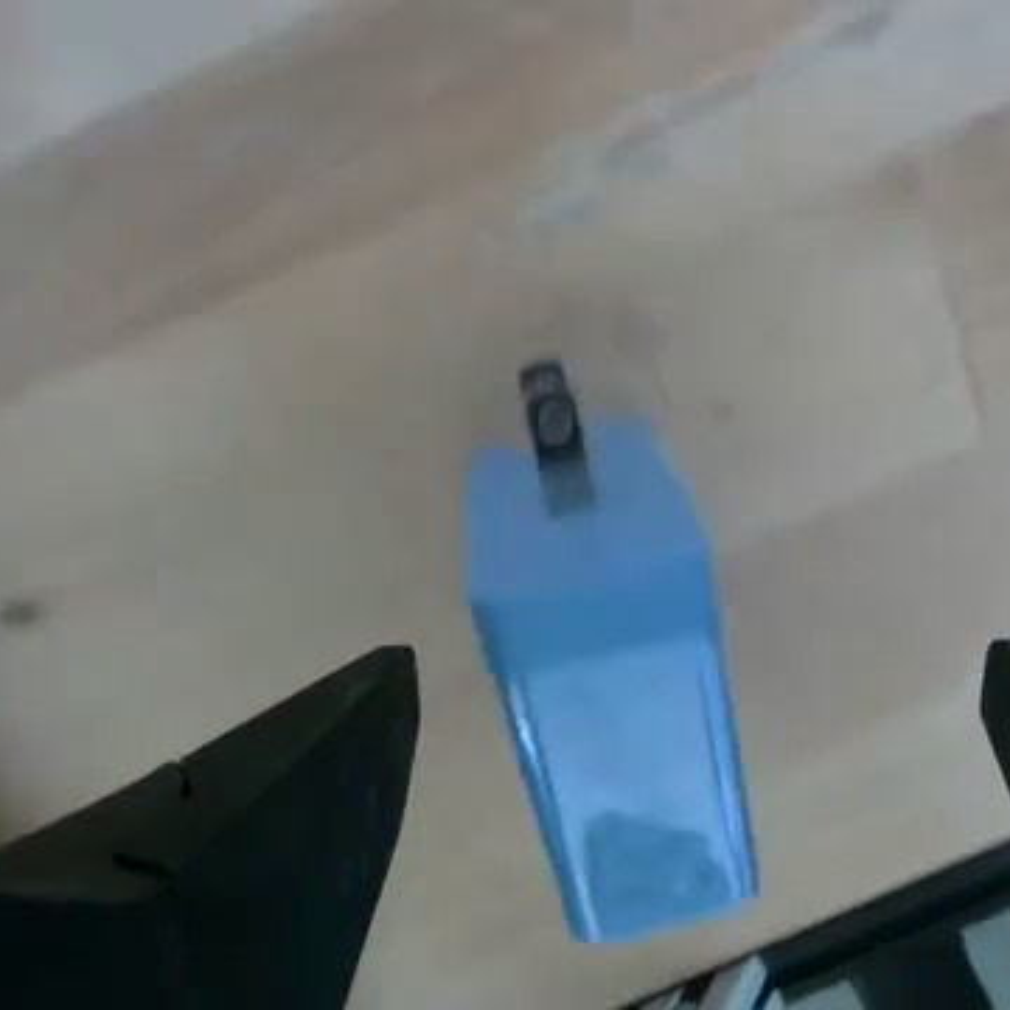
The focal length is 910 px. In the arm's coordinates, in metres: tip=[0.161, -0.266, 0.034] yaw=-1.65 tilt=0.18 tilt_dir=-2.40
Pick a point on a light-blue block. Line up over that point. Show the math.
Light-blue block: at (607, 705)
Where the gripper would land: (692, 660)
Gap right in the picture ≈ -0.011 m
Gap up in the picture ≈ -0.006 m
Picture right, in the arm's axes = (cos(yaw), sin(yaw)) = (cos(-1.65), sin(-1.65)) = (-0.079, -0.997)
Picture up, in the arm's axes = (-sin(yaw), cos(yaw)) = (0.997, -0.079)
Move = gap right × picture right + gap up × picture up = -0.011 × (-0.079, -0.997) + (-0.006) × (0.997, -0.079) = (-0.005, 0.011) m
New position = tip + move = (0.161, -0.266) + (-0.005, 0.011) = (0.156, -0.255) m
Length of the move = √((-0.005)² + 0.011²) = 0.012 m
Lined up before the move (within 0.02 m)? 0.012 < 0.02, so yes
